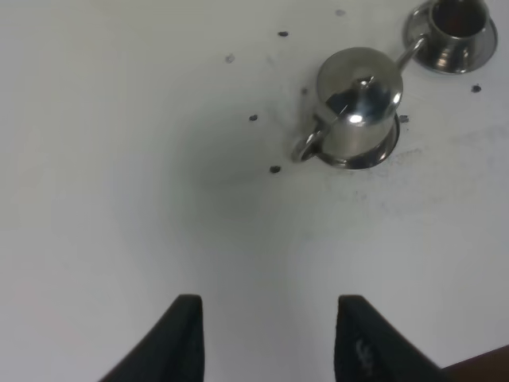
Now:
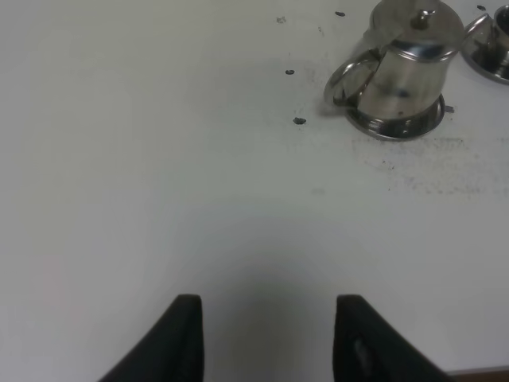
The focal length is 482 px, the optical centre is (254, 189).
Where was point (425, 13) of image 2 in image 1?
[364, 83]
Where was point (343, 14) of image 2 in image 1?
[287, 33]
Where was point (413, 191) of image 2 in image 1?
[386, 215]
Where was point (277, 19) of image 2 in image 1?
[226, 58]
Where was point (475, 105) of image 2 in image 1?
[427, 106]
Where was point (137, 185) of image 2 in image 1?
[156, 276]
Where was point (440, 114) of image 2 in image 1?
[396, 131]
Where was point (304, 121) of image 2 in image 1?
[279, 168]
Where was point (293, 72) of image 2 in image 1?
[256, 117]
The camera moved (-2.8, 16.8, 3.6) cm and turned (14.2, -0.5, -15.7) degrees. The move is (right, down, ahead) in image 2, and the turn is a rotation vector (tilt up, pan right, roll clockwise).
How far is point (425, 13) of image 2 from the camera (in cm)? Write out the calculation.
Same point in image 1: (364, 83)
Lens distortion: small
Corrected for the turn = (364, 83) rotated by (-14.2, 0.5, 15.7) degrees = (375, 236)
Shift in y = 236 − 13 = 223 px
Pixels from centre = 236 − 189 = 47 px
Depth = (focal length × move down − pixels from centre × move ahead) / shift = (482 × 16.8 − 47 × 3.6) / 223 = (8097.6 − 169.2) / 223 = 7928.4 / 223 = 35.6 cm
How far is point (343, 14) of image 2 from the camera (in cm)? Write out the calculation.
Same point in image 1: (287, 33)
Lens distortion: small
Corrected for the turn = (287, 33) rotated by (-14.2, 0.5, 15.7) degrees = (313, 170)
Shift in y = 170 − 14 = 156 px
Pixels from centre = 170 − 189 = -19 px
Depth = (focal length × move down − pixels from centre × move ahead) / shift = (482 × 16.8 − (-19) × 3.6) / 156 = (8097.6 − (-68.4)) / 156 = 8166 / 156 = 52.3 cm
